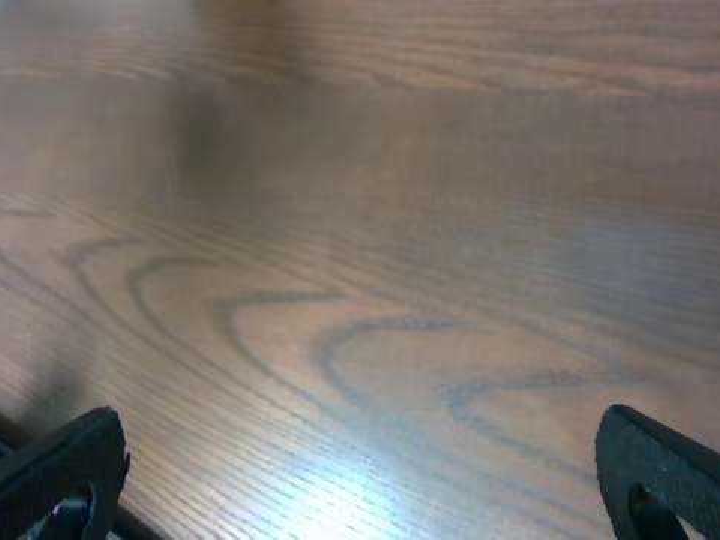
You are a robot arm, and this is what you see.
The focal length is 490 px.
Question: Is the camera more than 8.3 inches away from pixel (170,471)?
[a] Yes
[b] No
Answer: [a]

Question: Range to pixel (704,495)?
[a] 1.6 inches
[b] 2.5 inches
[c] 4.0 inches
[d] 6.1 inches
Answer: [b]

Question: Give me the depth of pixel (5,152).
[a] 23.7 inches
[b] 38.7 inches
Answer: [a]

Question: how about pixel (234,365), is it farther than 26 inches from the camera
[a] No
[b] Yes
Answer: [a]

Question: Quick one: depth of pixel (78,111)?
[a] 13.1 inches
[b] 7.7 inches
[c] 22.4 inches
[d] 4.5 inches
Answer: [c]

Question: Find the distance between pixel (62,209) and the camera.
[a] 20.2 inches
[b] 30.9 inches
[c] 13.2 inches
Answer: [a]

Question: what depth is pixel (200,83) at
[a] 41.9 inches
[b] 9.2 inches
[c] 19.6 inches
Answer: [c]

